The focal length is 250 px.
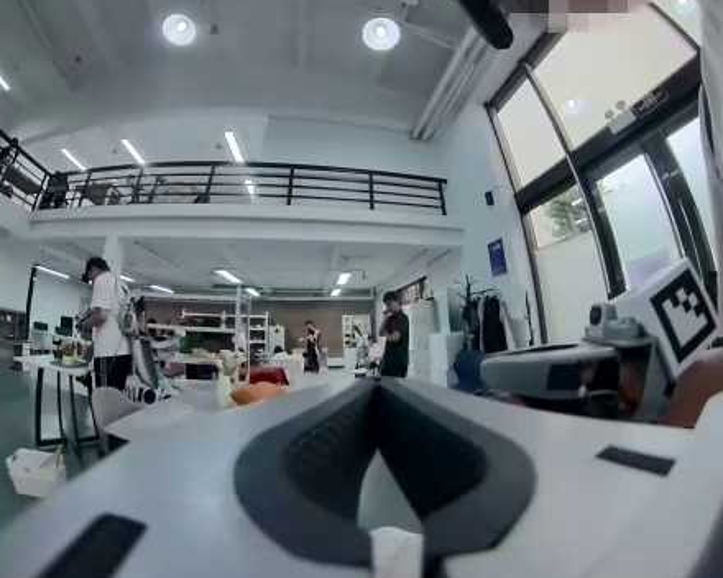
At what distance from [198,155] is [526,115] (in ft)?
22.71

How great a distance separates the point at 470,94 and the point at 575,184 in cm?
231.7

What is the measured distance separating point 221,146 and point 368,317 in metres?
6.44

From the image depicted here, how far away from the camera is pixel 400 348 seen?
105.21 inches

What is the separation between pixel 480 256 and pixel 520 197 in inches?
37.87

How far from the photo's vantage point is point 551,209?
7.702 ft

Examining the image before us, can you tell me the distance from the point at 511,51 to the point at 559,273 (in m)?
2.98

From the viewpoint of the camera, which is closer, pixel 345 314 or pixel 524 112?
pixel 524 112

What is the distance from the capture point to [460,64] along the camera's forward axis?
8.449 feet

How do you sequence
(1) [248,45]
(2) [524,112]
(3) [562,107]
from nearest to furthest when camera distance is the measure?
(3) [562,107], (2) [524,112], (1) [248,45]

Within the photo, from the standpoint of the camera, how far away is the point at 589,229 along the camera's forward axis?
190.5 centimetres

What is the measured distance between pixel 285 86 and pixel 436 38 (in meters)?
2.70

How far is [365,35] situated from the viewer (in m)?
2.31

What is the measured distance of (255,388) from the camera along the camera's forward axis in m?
1.24

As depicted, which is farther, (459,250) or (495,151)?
(459,250)

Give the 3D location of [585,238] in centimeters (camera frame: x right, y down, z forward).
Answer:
(231.4, -45.8, 195.8)

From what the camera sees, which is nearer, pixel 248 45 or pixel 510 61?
pixel 510 61

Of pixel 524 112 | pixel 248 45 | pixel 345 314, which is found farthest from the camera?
pixel 345 314

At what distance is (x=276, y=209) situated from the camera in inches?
121.89

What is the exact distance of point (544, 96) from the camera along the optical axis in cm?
199.4

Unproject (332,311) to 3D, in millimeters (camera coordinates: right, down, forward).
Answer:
(-919, 716, 7946)

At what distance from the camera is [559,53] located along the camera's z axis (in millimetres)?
1644

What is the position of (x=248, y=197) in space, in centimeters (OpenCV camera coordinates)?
(-171.7, -133.8, 342.4)
